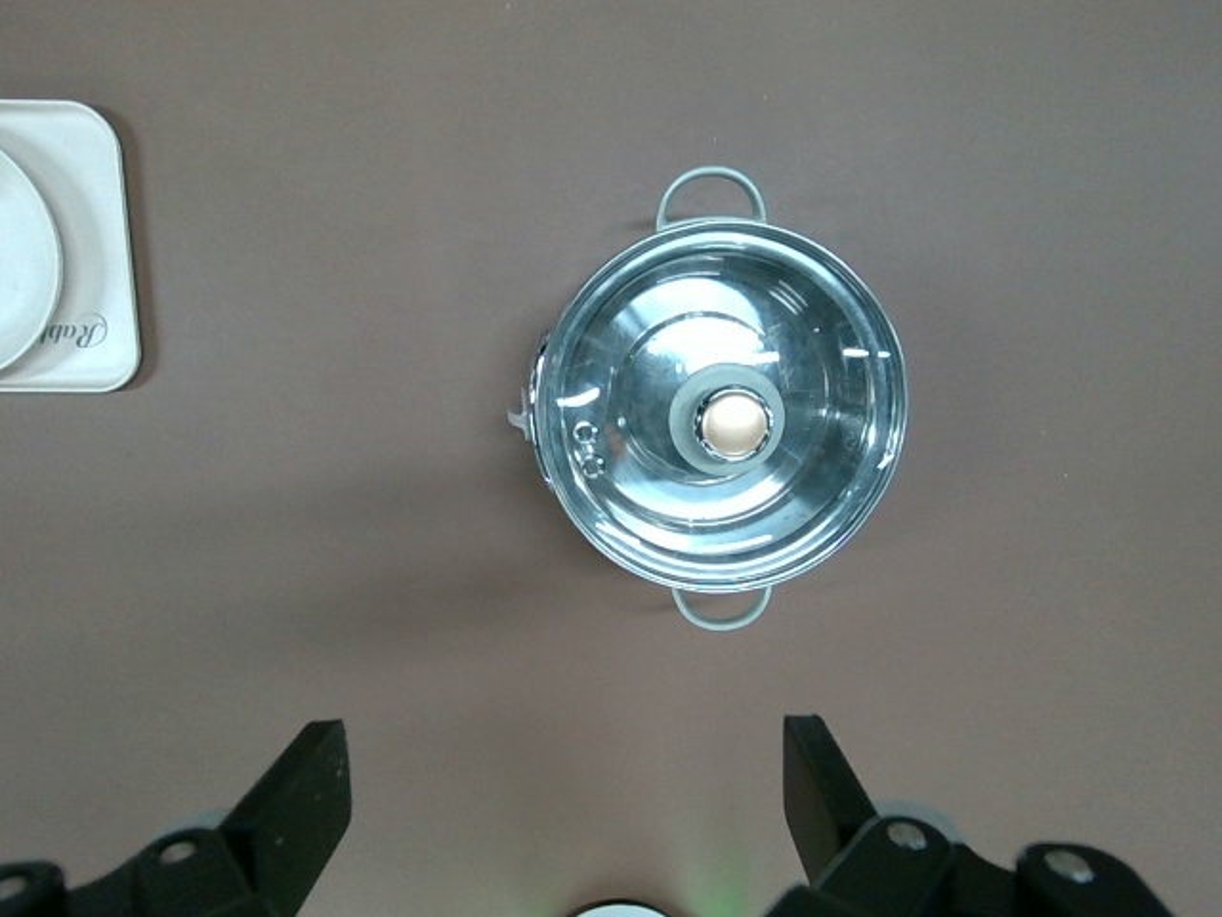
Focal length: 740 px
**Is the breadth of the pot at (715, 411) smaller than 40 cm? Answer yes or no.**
yes

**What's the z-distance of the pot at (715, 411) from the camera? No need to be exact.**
about 43 cm

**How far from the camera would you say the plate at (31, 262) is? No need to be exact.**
about 58 cm

